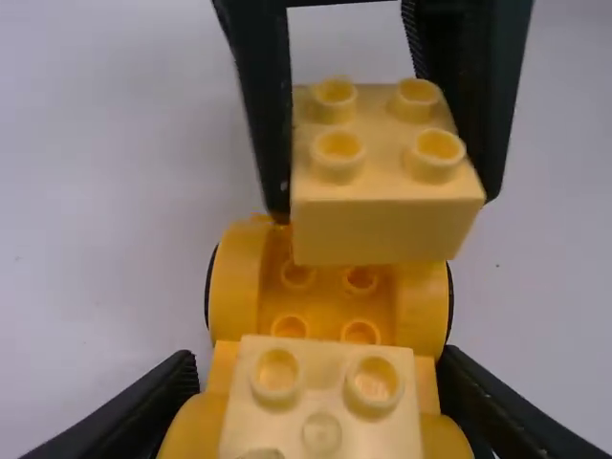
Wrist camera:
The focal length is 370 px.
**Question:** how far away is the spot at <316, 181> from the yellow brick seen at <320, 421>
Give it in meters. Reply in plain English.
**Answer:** The spot at <316, 181> lies at a distance from the yellow brick seen at <320, 421> of about 0.039 meters.

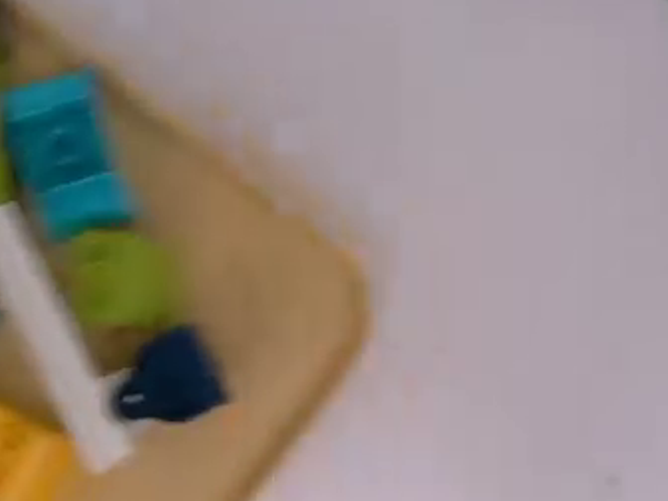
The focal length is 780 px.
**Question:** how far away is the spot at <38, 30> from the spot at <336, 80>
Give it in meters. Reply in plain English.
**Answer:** The spot at <38, 30> lies at a distance from the spot at <336, 80> of about 0.121 meters.

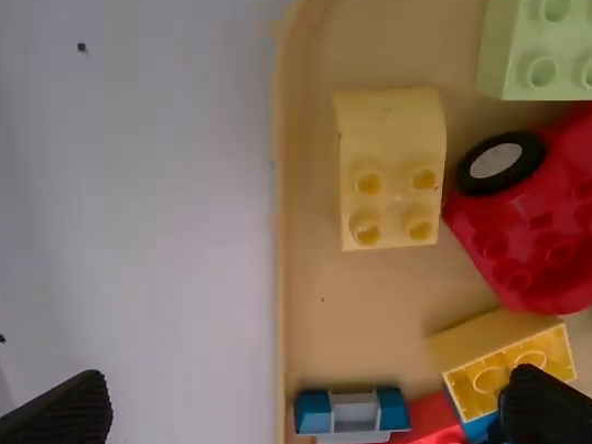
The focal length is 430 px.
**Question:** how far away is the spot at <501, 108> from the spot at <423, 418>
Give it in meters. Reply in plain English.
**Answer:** The spot at <501, 108> lies at a distance from the spot at <423, 418> of about 0.135 meters.

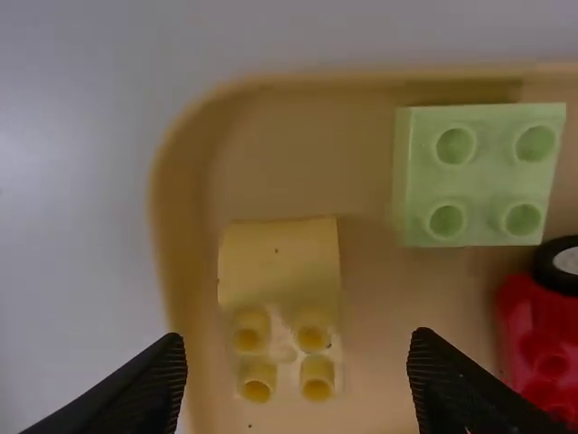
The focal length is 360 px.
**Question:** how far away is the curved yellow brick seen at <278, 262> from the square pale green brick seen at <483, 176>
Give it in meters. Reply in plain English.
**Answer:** The curved yellow brick seen at <278, 262> lies at a distance from the square pale green brick seen at <483, 176> of about 0.051 meters.

